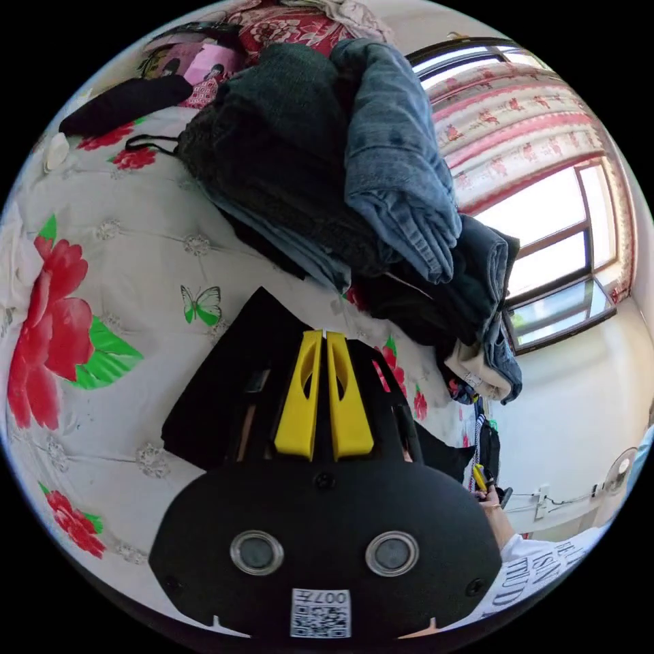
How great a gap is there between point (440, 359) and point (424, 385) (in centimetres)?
20.1

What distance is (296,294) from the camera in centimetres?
30.8

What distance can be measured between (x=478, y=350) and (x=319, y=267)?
58.7 cm

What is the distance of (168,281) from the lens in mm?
174

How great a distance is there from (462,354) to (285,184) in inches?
27.74

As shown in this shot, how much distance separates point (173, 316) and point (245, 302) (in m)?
0.096

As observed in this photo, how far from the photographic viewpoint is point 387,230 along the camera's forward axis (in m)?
0.184

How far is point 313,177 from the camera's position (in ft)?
0.519

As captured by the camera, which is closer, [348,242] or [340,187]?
[340,187]

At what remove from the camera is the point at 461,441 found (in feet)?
2.442

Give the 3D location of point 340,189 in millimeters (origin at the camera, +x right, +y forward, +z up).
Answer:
(12, 171, 152)

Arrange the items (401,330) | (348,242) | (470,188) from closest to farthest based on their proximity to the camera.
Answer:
(348,242) < (401,330) < (470,188)

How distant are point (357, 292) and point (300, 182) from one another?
293mm

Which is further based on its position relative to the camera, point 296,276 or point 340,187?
point 296,276

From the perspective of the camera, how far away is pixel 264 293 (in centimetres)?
26.1

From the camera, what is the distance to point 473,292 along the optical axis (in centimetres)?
39.0

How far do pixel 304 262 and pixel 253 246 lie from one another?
0.089 m

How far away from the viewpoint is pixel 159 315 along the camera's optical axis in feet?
0.525

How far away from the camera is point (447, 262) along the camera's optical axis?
0.283 m

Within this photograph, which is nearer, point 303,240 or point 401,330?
point 303,240

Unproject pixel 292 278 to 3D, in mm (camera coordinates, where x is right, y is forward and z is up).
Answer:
(-60, 312, 90)

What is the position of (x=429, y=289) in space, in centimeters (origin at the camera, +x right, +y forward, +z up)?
(24.8, 42.8, 10.5)

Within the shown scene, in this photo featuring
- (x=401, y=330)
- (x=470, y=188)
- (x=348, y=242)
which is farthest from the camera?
(x=470, y=188)
